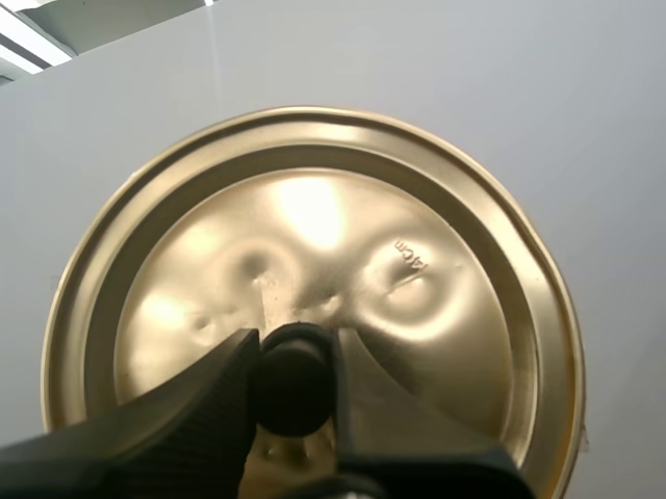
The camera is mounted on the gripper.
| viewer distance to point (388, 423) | 7 cm |
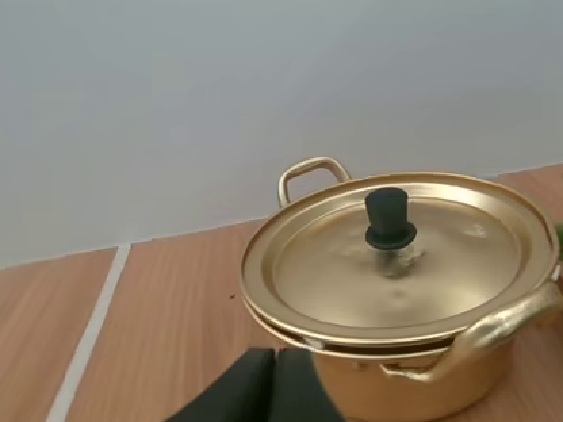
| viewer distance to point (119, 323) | 39 cm |
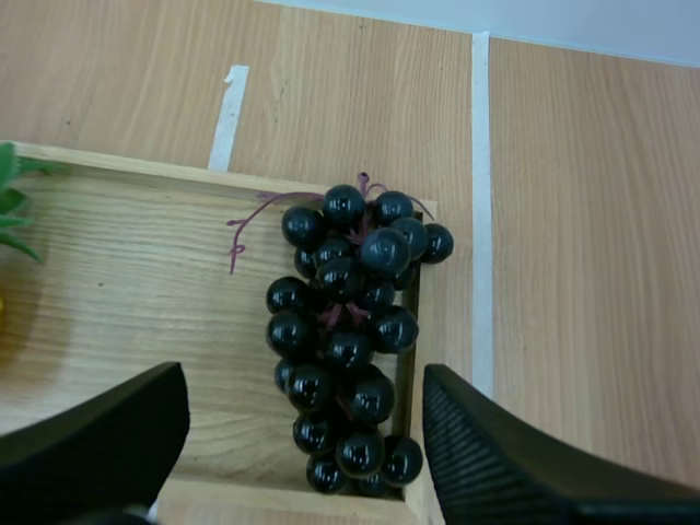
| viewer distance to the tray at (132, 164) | 23 cm |
